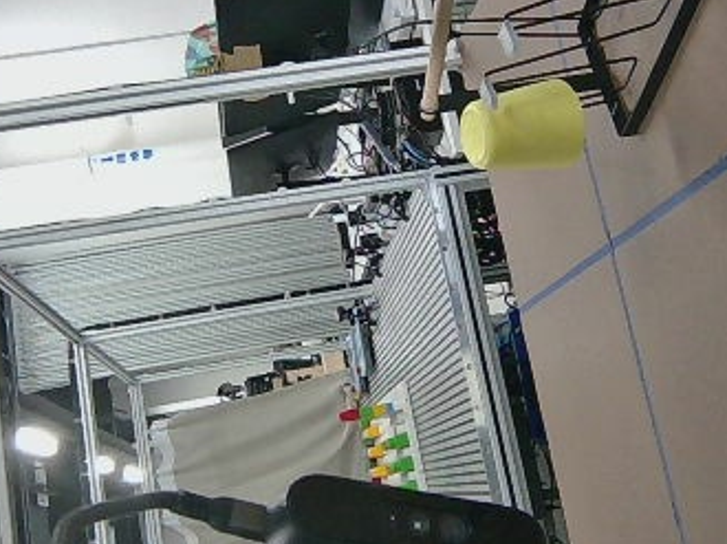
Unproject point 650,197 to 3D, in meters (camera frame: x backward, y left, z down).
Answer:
(-0.902, -0.255, -0.067)

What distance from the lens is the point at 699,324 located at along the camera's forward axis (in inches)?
33.35

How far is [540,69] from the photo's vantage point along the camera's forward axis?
43.94 inches

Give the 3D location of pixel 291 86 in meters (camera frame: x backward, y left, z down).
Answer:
(-1.418, 0.100, -0.260)

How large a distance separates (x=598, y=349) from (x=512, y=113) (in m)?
0.378

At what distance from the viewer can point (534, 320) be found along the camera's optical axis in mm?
1345

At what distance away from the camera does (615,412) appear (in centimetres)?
109.5

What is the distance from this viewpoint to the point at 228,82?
55.16 inches

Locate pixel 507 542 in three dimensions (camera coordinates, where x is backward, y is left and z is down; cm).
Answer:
(-34.9, -4.9, 9.2)

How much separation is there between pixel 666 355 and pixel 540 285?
1.187ft

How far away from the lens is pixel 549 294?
4.137 ft

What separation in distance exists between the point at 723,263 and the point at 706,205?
0.047 metres

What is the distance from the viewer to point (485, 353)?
205.7 centimetres

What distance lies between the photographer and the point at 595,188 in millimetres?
1029

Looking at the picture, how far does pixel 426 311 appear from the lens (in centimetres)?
234.4

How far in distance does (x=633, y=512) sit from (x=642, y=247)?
0.319 meters
